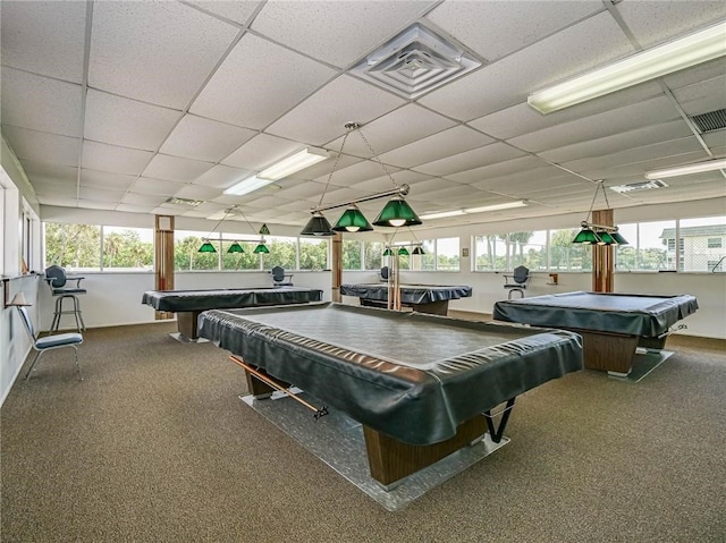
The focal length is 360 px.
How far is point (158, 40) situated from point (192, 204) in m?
5.71

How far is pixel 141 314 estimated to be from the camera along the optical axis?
8250 millimetres

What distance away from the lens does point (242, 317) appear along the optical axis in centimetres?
320

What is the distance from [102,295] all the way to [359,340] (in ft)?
25.2

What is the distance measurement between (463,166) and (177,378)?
14.2 ft

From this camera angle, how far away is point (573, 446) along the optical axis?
2639 mm

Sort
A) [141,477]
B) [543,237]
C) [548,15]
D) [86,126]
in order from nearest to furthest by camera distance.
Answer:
[548,15] < [141,477] < [86,126] < [543,237]

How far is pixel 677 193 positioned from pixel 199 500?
8.07 metres

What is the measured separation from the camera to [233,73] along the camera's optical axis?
7.93ft

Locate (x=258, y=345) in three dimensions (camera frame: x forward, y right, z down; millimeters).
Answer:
(2518, -733, 515)

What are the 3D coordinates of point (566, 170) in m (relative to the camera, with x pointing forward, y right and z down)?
(4.76, 2.69, -1.33)

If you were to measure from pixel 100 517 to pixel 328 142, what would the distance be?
3367 mm

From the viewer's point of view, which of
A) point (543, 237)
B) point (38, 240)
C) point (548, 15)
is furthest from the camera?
point (543, 237)

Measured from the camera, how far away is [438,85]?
101 inches

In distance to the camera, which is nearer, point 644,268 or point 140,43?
point 140,43

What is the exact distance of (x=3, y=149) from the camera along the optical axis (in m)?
3.63

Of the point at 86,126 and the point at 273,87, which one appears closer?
the point at 273,87

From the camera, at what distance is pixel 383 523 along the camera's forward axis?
6.05 feet

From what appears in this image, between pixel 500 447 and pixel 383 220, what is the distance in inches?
75.8

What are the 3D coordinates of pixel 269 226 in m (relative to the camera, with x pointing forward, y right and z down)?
(10.28, -2.67, -1.29)

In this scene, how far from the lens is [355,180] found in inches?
213

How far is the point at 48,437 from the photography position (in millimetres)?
2717

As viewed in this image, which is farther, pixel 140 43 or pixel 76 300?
pixel 76 300
